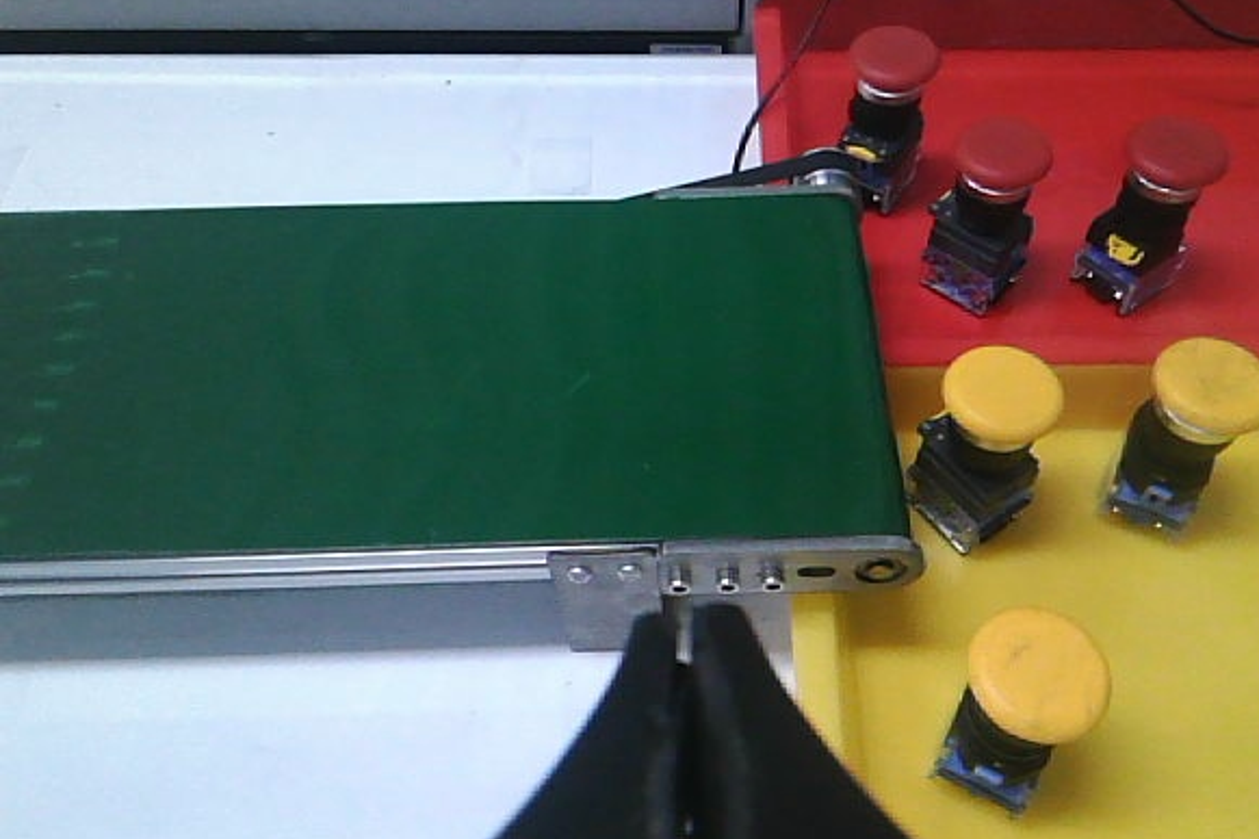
closest between the red tray near column 1086, row 57 and the yellow button near column 1036, row 670 = the yellow button
the red button near column 1177, row 155 depth (from camera) = 16 inches
the yellow tray near column 1216, row 816 depth estimate = 13 inches
